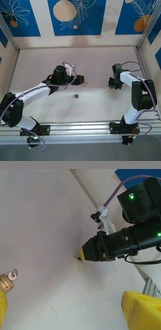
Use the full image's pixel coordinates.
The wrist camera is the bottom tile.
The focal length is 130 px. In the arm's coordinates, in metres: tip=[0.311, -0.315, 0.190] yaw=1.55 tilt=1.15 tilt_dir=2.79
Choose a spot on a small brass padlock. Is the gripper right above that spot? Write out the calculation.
Small brass padlock: pixel (3, 283)
Going straight down, the gripper lands at: (1, 320)
Gap right in the picture ≈ -0.014 m
Gap up in the picture ≈ 0.053 m
Picture right, in the arm's axes = (cos(yaw), sin(yaw)) = (cos(1.55), sin(1.55)) = (0.021, 1.000)
Picture up, in the arm's axes = (-sin(yaw), cos(yaw)) = (-1.000, 0.021)
Move = gap right × picture right + gap up × picture up = -0.014 × (0.021, 1.000) + 0.053 × (-1.000, 0.021) = (-0.053, -0.013) m
Target = tip + move = (0.311, -0.315) + (-0.053, -0.013) = (0.258, -0.328) m
Distance to move = √((-0.053)² + (-0.013)²) = 0.055 m
Lined up (within 0.02 m)? 0.055 ≥ 0.02, so no
